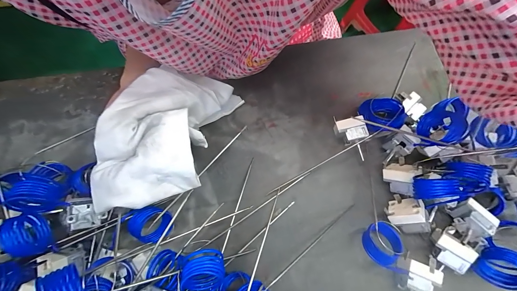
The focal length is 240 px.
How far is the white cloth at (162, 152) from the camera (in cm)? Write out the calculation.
Edge pixels: (95, 211), (243, 100)
Real size ~ 22.3 cm
Size in the image = sqrt((243 - 95)**2 + (211 - 100)**2) = 185 px
Depth = focal length * real size / size in the image = 240 * 22.3 / 185 = 28.9 cm
